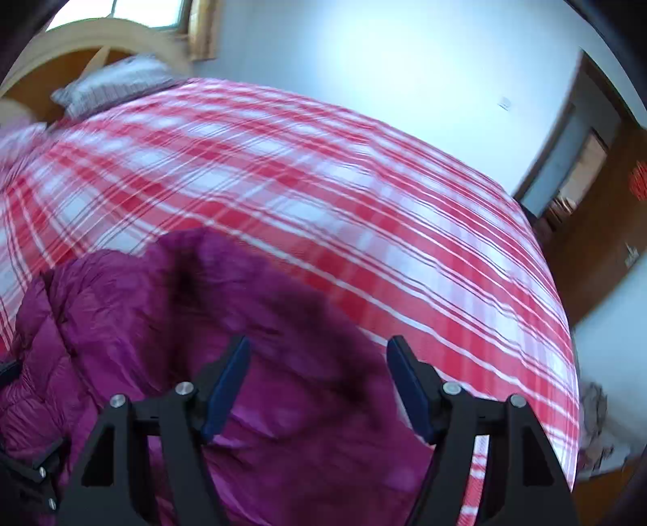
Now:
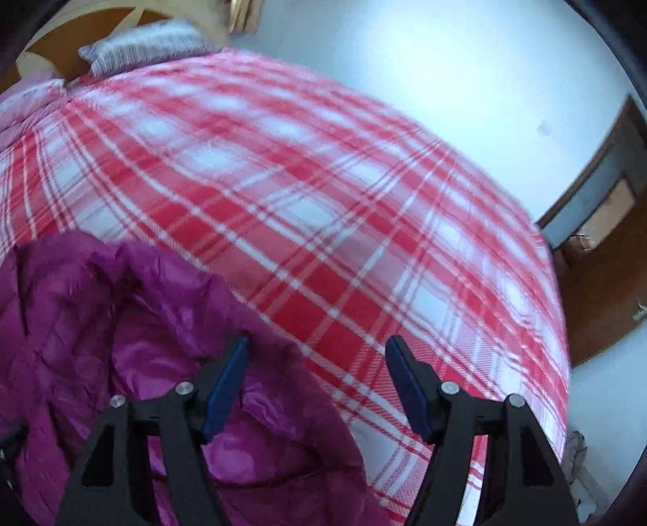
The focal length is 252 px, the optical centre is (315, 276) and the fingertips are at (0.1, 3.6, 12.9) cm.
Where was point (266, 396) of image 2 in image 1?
[305, 350]
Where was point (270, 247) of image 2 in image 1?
[279, 241]
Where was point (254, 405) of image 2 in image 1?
[295, 361]
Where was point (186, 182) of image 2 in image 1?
[194, 201]
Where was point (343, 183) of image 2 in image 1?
[327, 184]
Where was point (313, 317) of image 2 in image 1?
[326, 287]
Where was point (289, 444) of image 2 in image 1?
[327, 392]
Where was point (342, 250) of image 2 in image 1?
[338, 236]
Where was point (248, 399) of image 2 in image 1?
[289, 357]
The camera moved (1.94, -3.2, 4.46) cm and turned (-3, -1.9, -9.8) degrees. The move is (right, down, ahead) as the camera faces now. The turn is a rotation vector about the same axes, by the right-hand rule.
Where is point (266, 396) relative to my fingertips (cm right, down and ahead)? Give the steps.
Same point in image 1: (305, 350)
Lens distortion: too large to triangulate
Depth ~ 13.7 cm
Right of the camera ~ -2.9 cm
Down from the camera ~ 7.1 cm
From the fingertips = (right, down, depth) - fingertips = (-2.9, 7.1, 13.7) - (0.1, 3.6, 12.9) = (-3.0, 3.5, 0.8) cm
Between the fingers? no
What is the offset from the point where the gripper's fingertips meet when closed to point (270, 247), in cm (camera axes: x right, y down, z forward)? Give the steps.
Same point in image 1: (279, 241)
Lens distortion: small
Without the rotation = (279, 241) rotated by (3, 1.9, 9.8) degrees = (295, 223)
Parallax in x = 295 - 270 = 25 px
Pixels from centre = 295 - 315 = -20 px
Depth = (focal length * move right - pixels from centre * move ahead) / parallax = (252 * 1.94 - (-20) * 4.46) / 25 = (488.88 - (-89.2)) / 25 = 578.08 / 25 = 23.1 cm
Right of the camera = (x - centre x) * depth / focal length = (270 - 315) * 23.1 / 252 = -4.1 cm
Down from the camera = (y - centre y) * depth / focal length = (247 - 276) * 23.1 / 252 = -2.7 cm
From the fingertips = (right, down, depth) - fingertips = (-4.1, -2.7, 23.1) - (0.1, 3.6, 12.9) = (-4.2, -6.3, 10.2) cm
Between the fingers? no
